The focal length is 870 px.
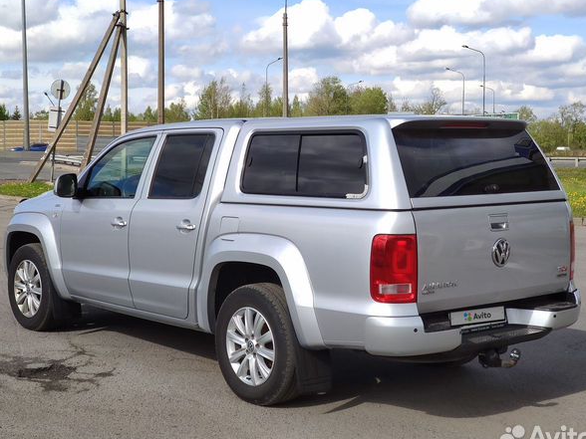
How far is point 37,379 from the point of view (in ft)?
19.9

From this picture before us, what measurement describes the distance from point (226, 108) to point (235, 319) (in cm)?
5244

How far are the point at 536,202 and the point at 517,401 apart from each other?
1.30 meters

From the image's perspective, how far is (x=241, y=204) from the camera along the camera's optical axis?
18.7 ft

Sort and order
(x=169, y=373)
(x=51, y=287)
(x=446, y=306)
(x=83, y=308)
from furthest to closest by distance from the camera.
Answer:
(x=83, y=308), (x=51, y=287), (x=169, y=373), (x=446, y=306)

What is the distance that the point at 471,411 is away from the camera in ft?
17.9

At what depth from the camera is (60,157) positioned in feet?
134

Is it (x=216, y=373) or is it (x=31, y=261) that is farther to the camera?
(x=31, y=261)

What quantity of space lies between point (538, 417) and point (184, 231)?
8.54 feet

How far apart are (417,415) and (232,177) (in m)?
1.95

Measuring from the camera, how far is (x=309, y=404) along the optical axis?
5.55m

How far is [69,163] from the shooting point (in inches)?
1610

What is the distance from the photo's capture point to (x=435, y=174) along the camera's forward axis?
515 cm

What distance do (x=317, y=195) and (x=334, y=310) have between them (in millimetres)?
716

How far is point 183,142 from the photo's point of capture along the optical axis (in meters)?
6.34

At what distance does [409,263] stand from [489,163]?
1.09 metres

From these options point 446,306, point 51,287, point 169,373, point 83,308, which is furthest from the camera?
point 83,308

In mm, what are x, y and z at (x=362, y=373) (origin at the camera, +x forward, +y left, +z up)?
(6370, -506, -1129)

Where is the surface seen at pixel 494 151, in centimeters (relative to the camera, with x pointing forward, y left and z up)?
(559, -129, 43)

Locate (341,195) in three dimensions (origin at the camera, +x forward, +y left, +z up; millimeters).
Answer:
(5101, -283, 140)

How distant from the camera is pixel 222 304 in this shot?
5.78 m

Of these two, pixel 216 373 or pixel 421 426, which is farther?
pixel 216 373

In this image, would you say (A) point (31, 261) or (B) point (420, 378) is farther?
(A) point (31, 261)
